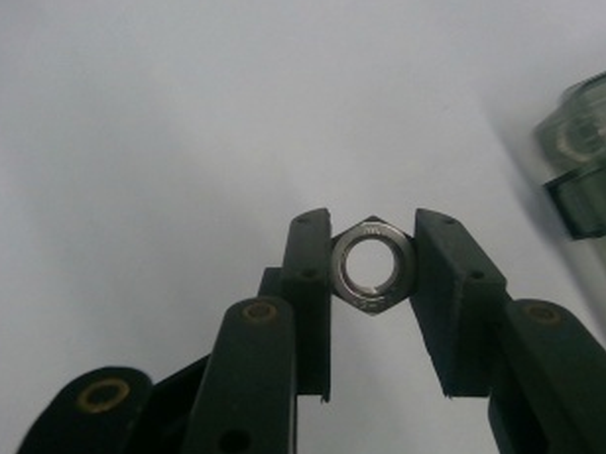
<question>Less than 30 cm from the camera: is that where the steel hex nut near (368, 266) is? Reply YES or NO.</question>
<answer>YES</answer>
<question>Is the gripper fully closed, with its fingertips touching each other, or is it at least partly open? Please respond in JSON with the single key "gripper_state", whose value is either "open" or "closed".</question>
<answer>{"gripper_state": "open"}</answer>
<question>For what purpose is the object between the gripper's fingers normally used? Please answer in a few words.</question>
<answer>Fastening onto a bolt</answer>
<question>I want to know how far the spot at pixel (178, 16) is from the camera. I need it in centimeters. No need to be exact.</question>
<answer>20</answer>
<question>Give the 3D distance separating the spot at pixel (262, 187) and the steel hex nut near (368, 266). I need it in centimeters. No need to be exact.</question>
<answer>6</answer>
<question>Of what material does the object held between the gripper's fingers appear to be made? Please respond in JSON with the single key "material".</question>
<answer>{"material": "metal"}</answer>
